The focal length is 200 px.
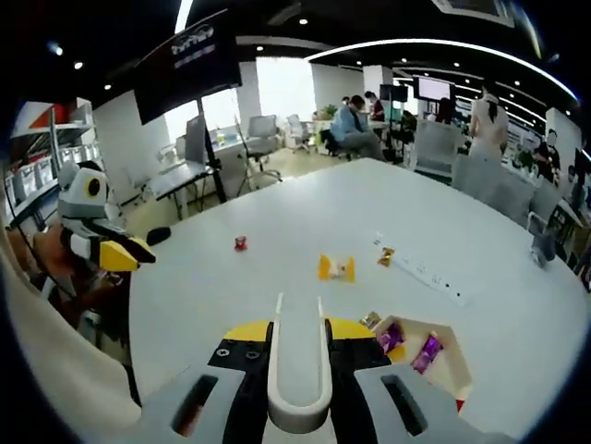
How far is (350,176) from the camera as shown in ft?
2.631

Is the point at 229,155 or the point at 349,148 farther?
the point at 229,155

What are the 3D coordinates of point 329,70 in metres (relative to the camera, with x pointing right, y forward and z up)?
(0.877, 4.312, 4.639)

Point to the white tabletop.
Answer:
(278, 231)

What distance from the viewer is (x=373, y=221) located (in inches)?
20.13

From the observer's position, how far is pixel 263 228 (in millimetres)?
526

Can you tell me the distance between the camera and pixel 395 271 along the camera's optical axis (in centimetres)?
35.9

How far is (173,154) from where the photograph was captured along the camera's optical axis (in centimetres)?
189.3

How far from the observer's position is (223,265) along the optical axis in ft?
1.363

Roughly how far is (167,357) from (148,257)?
20.1 cm

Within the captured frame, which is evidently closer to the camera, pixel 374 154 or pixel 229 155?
pixel 374 154

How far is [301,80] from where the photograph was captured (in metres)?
4.149

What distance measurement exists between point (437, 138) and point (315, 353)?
6.197ft

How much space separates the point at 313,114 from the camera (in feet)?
12.402

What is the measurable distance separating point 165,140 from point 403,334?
15.075ft

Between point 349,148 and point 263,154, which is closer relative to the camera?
point 349,148

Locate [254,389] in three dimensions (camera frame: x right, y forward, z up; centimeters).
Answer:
(-1.5, 4.6, -5.3)

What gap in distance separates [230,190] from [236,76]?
2.175 m
